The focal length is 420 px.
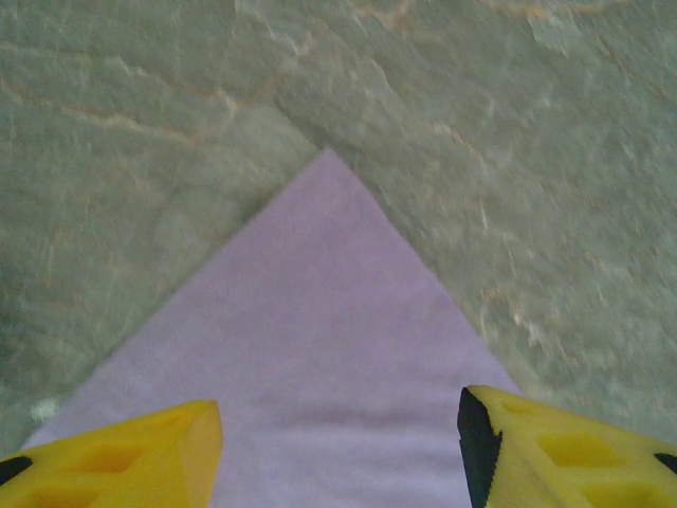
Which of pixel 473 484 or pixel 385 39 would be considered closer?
pixel 473 484

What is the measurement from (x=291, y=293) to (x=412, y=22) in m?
0.128

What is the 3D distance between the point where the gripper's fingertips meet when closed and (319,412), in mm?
103

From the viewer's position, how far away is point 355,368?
0.621 feet

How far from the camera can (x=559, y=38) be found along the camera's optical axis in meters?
0.187

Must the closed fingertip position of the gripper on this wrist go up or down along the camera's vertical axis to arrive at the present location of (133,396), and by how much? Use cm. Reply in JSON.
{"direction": "down", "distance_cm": 2.6}

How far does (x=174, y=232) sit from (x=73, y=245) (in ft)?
0.132

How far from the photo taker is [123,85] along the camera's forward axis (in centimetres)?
16.5

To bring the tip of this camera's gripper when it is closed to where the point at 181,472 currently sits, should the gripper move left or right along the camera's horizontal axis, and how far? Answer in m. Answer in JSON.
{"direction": "left", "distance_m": 0.028}

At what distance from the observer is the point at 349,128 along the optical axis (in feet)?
0.585

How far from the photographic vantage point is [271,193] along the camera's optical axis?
6.95 inches

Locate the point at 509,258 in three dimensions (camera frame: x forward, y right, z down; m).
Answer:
(0.194, 0.082, 0.002)

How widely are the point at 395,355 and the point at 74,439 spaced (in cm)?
14.1

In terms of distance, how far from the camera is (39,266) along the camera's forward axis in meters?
0.167

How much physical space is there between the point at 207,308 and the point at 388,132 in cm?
10.9

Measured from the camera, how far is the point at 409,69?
17.9cm

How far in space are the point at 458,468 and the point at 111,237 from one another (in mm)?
189

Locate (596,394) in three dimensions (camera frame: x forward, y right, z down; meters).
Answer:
(0.208, 0.133, 0.070)

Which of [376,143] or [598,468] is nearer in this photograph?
[598,468]

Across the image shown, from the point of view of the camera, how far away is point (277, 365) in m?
0.184

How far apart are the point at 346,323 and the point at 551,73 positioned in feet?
0.482

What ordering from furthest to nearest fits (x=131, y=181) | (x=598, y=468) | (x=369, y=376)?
(x=369, y=376), (x=131, y=181), (x=598, y=468)

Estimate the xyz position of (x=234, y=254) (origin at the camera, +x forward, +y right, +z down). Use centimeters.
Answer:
(17.7, -4.2, 0.0)

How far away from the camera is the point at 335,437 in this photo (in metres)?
0.191

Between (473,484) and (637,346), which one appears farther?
(637,346)

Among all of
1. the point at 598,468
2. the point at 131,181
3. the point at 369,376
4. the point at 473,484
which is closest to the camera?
the point at 598,468

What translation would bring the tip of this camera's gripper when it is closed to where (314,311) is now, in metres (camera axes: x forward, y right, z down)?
(0.090, -0.009, -0.010)
